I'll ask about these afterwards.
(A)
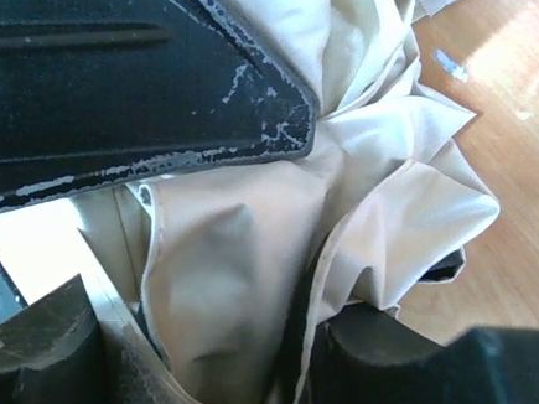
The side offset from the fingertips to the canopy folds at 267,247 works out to 0.018 meters to the right.
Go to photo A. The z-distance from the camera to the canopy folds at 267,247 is 0.098 meters.
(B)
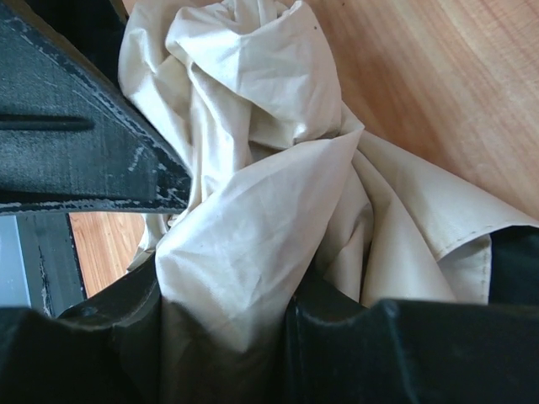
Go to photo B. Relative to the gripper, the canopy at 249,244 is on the right.
